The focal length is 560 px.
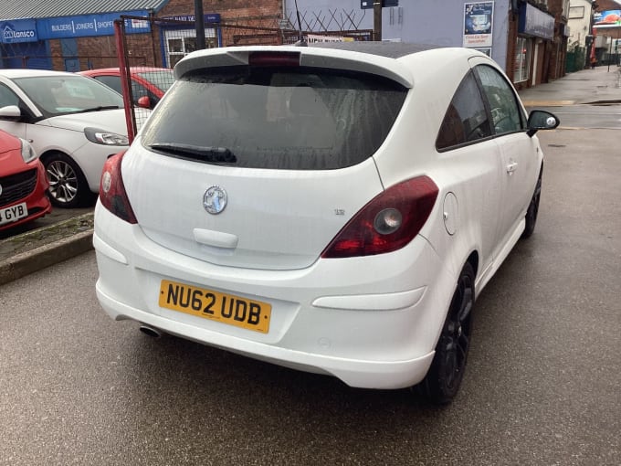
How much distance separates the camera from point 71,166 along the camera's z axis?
6.29 metres

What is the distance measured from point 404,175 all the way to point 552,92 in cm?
2814

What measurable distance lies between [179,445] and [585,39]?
78.6m

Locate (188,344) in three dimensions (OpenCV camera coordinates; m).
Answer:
(-0.71, 0.65, 3.23)

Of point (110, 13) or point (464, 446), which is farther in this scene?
point (110, 13)

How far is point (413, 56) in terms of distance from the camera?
2559 millimetres

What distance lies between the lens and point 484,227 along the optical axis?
2932 mm

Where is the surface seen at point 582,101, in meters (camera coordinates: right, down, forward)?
(10.82, -5.22, 22.12)

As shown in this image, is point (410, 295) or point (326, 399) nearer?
point (410, 295)

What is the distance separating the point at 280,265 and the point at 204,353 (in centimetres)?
117

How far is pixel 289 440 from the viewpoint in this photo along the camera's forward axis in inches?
96.2

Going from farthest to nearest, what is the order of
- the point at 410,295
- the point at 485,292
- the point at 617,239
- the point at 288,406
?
the point at 617,239, the point at 485,292, the point at 288,406, the point at 410,295

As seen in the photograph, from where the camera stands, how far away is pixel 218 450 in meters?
2.38

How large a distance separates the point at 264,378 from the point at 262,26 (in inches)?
882

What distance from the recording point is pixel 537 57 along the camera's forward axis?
3212cm

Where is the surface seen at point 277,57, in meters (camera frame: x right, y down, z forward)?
(-0.14, -0.76, 2.39)

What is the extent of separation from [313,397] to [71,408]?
1169 millimetres

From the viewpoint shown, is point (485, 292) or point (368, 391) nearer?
point (368, 391)

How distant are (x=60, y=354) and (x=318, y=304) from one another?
6.01 feet

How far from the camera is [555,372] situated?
2924 millimetres

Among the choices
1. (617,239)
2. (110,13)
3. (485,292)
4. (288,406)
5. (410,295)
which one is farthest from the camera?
(110,13)

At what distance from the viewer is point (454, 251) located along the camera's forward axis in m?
2.42

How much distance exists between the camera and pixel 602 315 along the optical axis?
358 centimetres
